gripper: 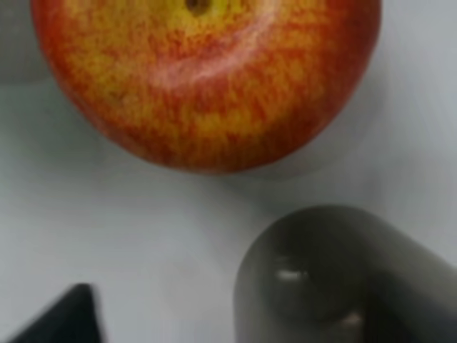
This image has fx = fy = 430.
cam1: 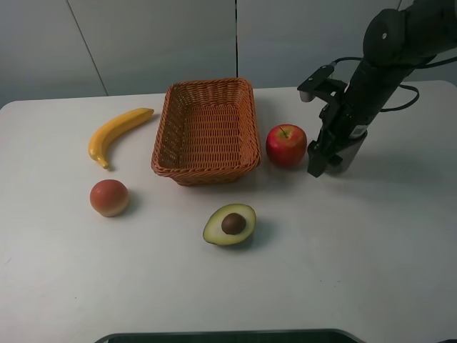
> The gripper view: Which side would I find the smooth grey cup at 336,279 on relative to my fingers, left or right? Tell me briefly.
I'm going with right.
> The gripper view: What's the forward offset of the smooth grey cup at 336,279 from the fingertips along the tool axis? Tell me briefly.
Estimated 3.7 cm.
